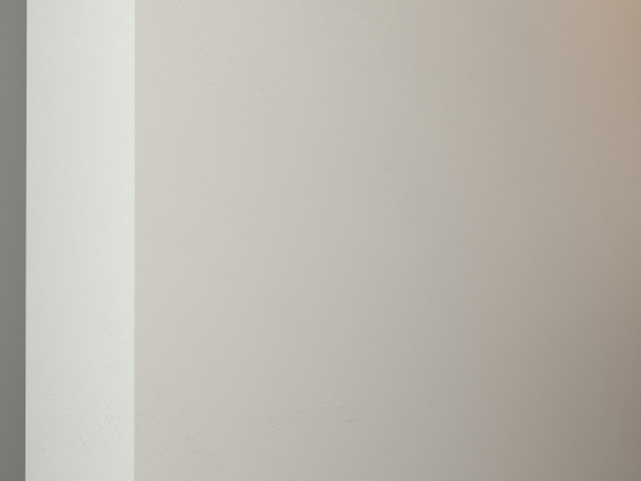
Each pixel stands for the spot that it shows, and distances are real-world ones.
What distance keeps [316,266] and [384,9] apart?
0.33 m

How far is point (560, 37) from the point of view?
1.60 m

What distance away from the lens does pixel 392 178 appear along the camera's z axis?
1.14 metres

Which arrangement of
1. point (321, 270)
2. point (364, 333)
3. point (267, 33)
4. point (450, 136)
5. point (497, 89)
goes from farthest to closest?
point (497, 89), point (450, 136), point (364, 333), point (321, 270), point (267, 33)

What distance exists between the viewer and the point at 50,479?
0.84m

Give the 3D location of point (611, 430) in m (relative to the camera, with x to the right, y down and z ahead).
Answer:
(0.53, 0.34, 1.76)

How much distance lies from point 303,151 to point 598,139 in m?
0.91

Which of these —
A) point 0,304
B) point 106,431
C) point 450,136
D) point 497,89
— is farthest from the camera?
point 0,304

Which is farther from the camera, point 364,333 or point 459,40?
point 459,40

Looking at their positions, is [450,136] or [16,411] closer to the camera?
[450,136]

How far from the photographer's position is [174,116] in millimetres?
837

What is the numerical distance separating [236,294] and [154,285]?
0.35ft

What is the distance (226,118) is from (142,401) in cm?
27

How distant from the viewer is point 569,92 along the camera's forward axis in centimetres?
163

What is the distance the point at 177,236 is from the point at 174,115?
0.34ft

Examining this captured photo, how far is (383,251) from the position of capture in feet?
3.67

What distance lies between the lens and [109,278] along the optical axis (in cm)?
81

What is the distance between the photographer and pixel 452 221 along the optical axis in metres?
1.26

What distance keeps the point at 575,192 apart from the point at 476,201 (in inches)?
15.0

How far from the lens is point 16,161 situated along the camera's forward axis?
193 centimetres

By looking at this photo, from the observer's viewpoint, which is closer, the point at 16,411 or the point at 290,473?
the point at 290,473

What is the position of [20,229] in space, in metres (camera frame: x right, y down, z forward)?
(-0.59, -0.02, 1.93)

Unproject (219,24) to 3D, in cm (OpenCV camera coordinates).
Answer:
(-9, -19, 89)
